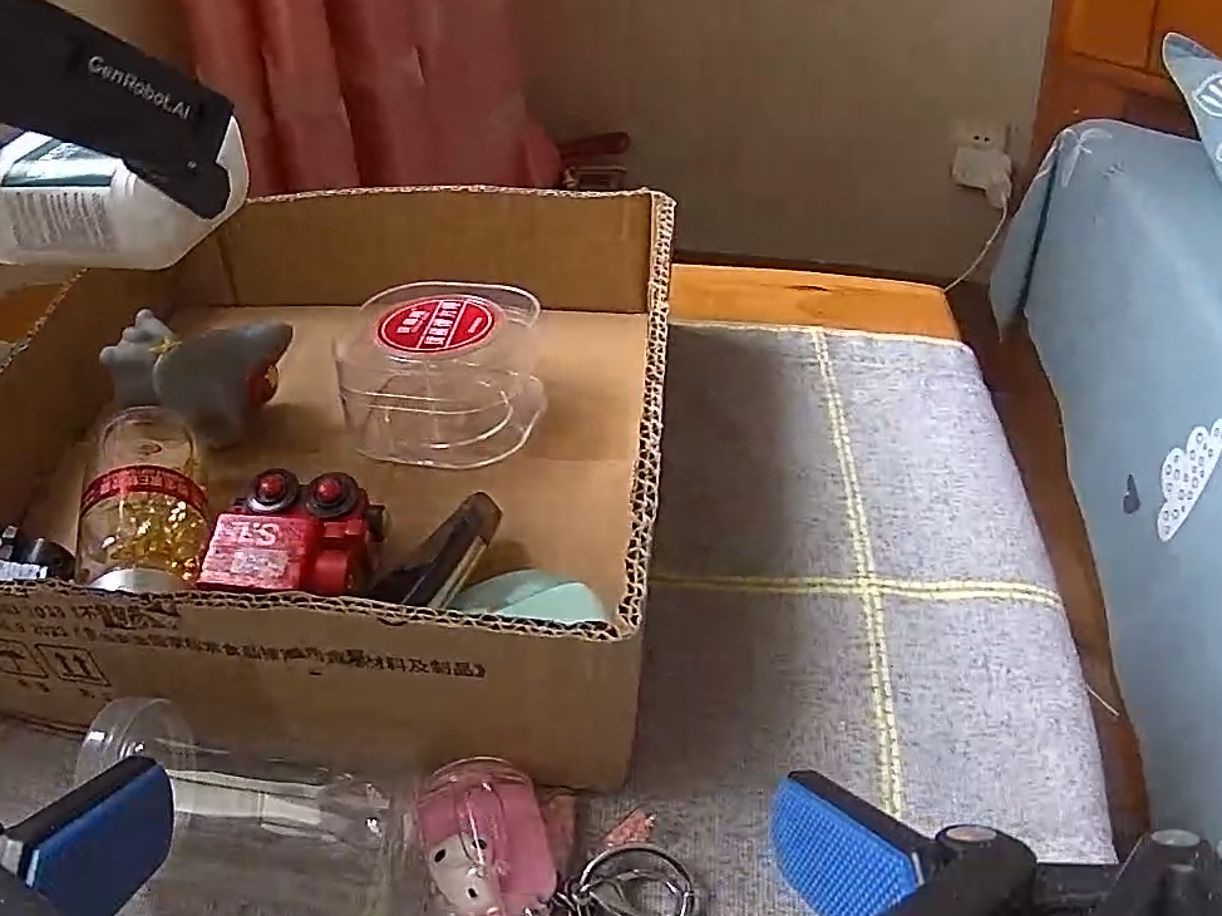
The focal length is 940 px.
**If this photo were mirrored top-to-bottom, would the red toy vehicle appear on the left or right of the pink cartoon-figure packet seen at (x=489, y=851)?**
Left.

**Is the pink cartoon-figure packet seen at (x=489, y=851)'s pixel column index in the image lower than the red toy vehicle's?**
No.

